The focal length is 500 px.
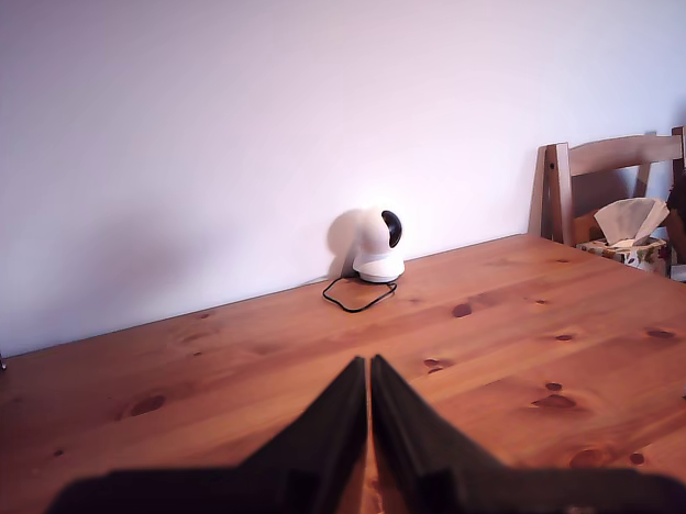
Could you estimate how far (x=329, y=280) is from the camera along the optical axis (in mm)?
832

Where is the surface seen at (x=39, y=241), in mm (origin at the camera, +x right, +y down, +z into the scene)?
(-387, -20, 649)

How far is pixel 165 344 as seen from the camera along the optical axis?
677 mm

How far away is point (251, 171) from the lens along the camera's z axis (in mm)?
728

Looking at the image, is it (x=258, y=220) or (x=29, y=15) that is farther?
(x=258, y=220)

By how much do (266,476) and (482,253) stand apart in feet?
2.871

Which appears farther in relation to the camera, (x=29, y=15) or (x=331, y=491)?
(x=29, y=15)

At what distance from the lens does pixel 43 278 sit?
2.181ft

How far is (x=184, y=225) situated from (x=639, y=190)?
0.905m

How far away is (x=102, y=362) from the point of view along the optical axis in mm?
646

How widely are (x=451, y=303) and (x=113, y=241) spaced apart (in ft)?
1.555

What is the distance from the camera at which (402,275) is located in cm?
82.7

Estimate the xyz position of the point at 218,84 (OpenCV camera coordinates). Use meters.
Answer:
(-0.165, -0.230, 0.671)

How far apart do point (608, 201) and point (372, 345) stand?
0.681 m

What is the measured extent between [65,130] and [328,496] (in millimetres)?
665

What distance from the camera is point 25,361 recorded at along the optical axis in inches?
26.22

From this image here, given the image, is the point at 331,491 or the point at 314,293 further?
the point at 314,293

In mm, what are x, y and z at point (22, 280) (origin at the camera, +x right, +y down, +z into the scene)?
(-413, 31, 656)

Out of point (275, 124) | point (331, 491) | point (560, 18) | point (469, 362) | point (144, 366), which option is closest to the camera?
point (331, 491)

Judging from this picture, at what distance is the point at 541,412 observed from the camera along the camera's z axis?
18.50 inches

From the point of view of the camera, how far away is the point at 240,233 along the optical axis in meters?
0.751

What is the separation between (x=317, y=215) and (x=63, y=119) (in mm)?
360

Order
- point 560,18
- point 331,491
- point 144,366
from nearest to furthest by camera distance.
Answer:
1. point 331,491
2. point 144,366
3. point 560,18
